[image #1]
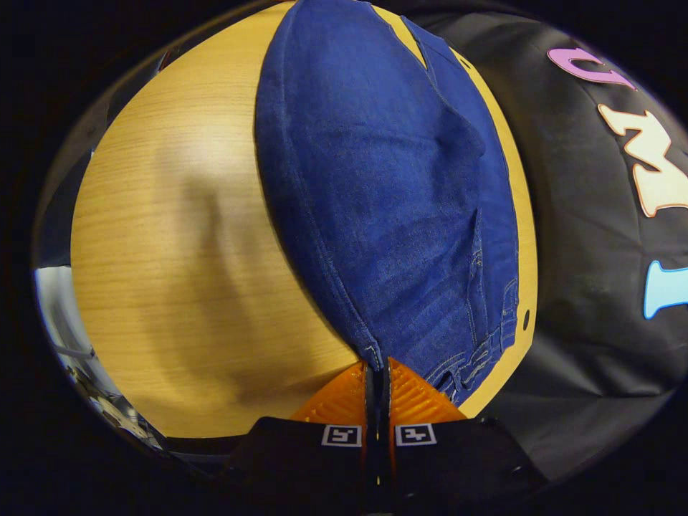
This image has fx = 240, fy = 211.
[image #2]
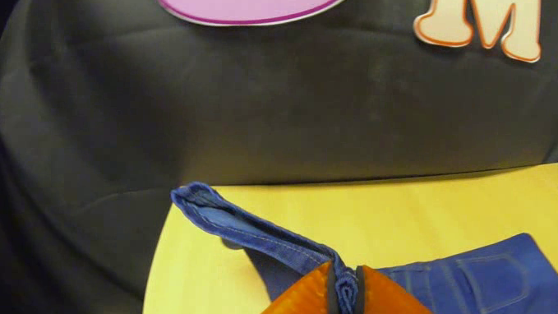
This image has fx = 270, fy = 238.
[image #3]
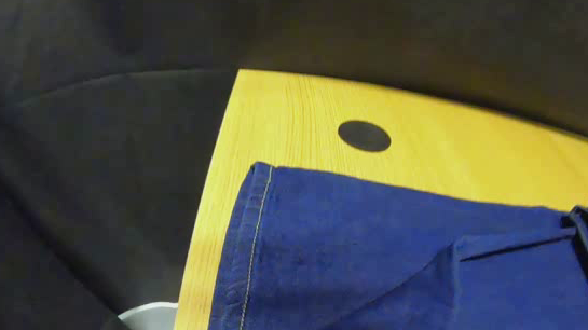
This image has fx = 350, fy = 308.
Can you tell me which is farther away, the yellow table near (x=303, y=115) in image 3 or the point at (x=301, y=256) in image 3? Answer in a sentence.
Of the yellow table near (x=303, y=115) in image 3 and the point at (x=301, y=256) in image 3, the one sitting further away is the yellow table near (x=303, y=115) in image 3.

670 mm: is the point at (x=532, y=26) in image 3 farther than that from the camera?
No

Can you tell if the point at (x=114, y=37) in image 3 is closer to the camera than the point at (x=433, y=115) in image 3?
Yes

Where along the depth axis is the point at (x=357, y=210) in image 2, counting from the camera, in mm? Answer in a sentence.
The scene depth at the point at (x=357, y=210) in image 2 is 445 mm.

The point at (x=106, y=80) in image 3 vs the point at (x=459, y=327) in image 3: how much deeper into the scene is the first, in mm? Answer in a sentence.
Relative to the point at (x=459, y=327) in image 3, the point at (x=106, y=80) in image 3 is further back by 174 mm.

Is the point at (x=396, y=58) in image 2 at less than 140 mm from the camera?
No

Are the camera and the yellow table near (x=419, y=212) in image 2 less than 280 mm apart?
No

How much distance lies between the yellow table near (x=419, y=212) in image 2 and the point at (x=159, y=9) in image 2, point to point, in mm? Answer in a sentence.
The distance separating the yellow table near (x=419, y=212) in image 2 and the point at (x=159, y=9) in image 2 is roughly 564 mm.

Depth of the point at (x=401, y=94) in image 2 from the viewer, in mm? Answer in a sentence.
Looking through the camera, the point at (x=401, y=94) in image 2 is about 356 mm away.

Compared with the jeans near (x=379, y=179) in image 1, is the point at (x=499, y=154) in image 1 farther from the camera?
Yes

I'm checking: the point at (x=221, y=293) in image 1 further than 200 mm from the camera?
No

